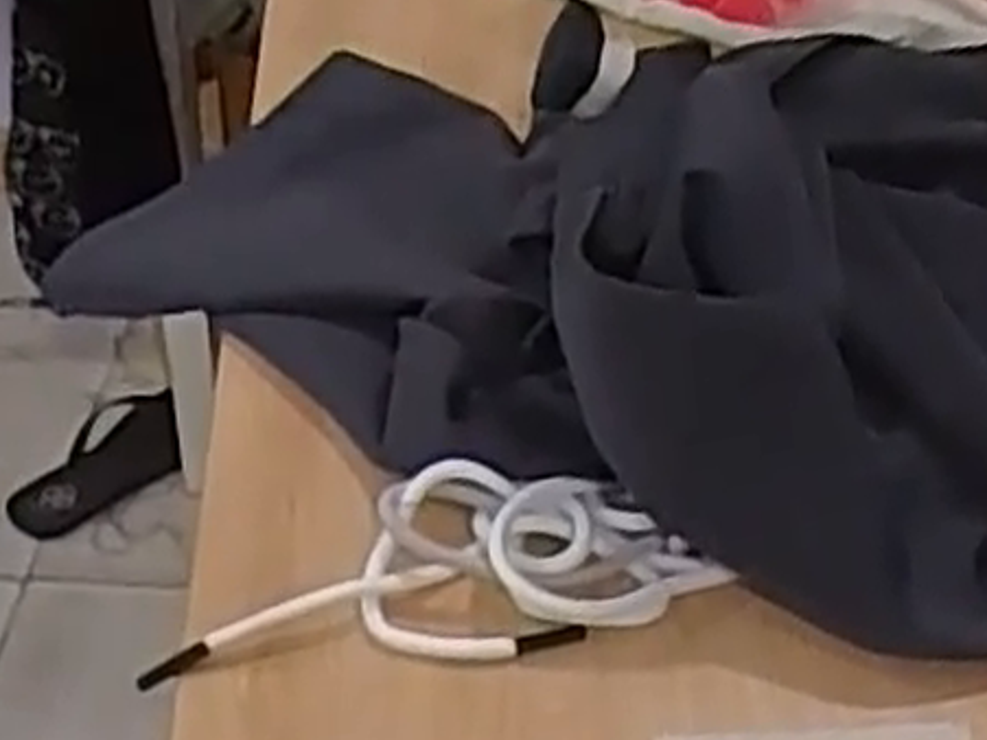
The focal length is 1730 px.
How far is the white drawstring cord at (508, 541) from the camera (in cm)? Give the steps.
Edge pixels: (140, 686), (731, 575)
True size ~ 19.2 cm
Apparent size = sqrt((731 - 140)**2 + (686 - 575)**2) = 601 px
Distance = focal length * true size / apparent size = 1730 * 19.2 / 601 = 55.3 cm
